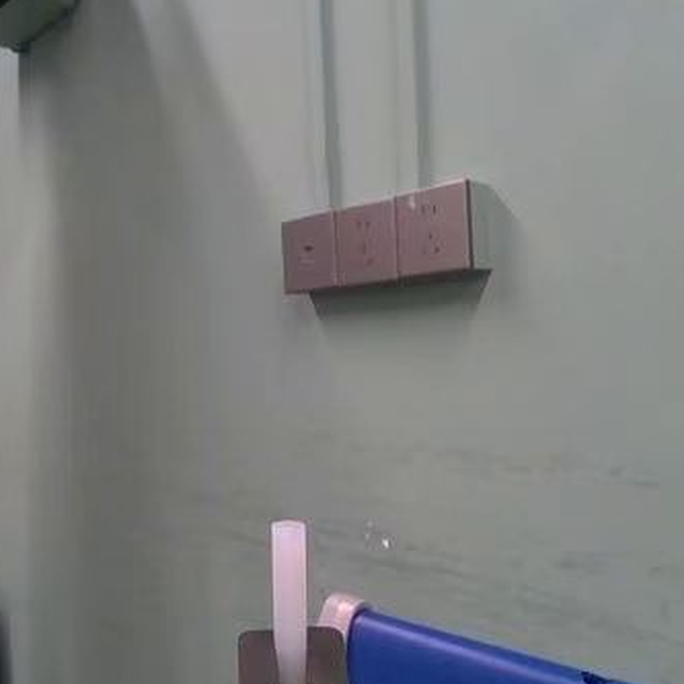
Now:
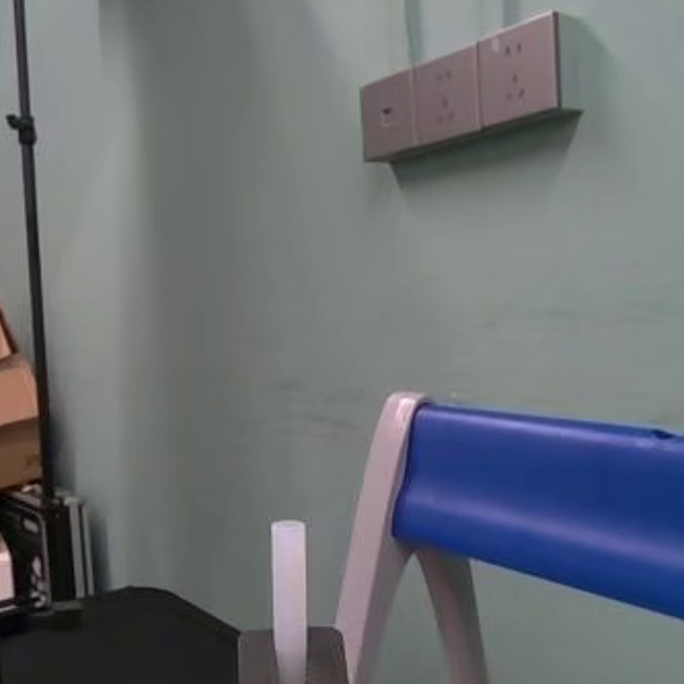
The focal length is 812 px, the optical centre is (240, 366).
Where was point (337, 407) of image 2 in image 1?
[254, 526]
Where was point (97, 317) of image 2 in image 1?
[6, 411]
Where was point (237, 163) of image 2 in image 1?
[157, 276]
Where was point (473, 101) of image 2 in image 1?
[390, 251]
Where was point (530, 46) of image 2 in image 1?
[445, 208]
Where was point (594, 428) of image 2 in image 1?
[527, 663]
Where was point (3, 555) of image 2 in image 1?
out of view
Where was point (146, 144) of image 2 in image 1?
[64, 246]
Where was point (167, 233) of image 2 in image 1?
[83, 335]
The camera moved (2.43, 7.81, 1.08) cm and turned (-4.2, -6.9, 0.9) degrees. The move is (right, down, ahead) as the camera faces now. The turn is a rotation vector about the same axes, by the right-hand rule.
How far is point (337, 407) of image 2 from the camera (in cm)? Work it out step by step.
Same point in image 1: (254, 526)
Lens distortion: small
With the camera's turn undone = (254, 526) rotated by (4.2, 6.9, -0.9) degrees = (354, 465)
Parallax in y = 465 − 407 = 58 px
Pixels from centre = 465 − 366 = 99 px
Depth = (focal length × move down − pixels from centre × move ahead) ÷ parallax = (812 × 7.81 − 99 × 1.08) ÷ 58 = (6341.72 − 106.92) ÷ 58 = 6234.8 ÷ 58 = 107.5 cm
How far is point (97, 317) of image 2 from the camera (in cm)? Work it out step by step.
Same point in image 1: (6, 411)
Lens distortion: small
With the camera's turn undone = (6, 411) rotated by (4.2, 6.9, -0.9) degrees = (109, 354)
Parallax in y = 354 − 317 = 37 px
Pixels from centre = 354 − 366 = -12 px
Depth = (focal length × move down − pixels from centre × move ahead) ÷ parallax = (812 × 7.81 − (-12) × 1.08) ÷ 37 = (6341.72 − (-12.96)) ÷ 37 = 6354.68 ÷ 37 = 171.7 cm
